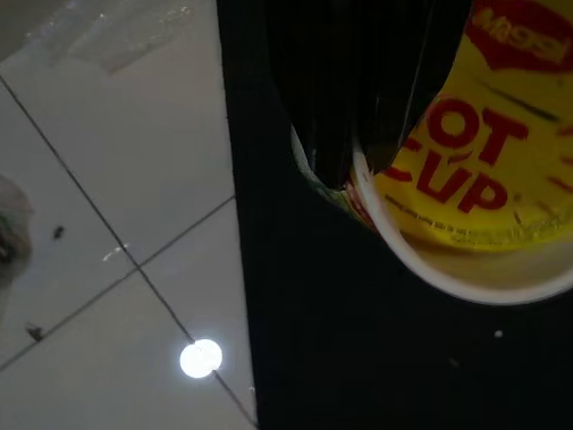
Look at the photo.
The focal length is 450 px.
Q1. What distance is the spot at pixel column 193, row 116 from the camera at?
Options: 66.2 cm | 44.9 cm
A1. 66.2 cm

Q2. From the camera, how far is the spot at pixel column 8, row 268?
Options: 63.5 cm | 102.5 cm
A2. 63.5 cm

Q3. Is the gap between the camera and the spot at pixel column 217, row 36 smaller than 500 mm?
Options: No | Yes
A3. No

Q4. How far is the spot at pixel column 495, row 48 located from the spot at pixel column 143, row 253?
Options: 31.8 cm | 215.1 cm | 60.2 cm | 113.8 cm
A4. 60.2 cm

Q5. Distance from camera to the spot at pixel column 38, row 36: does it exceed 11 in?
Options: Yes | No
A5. Yes

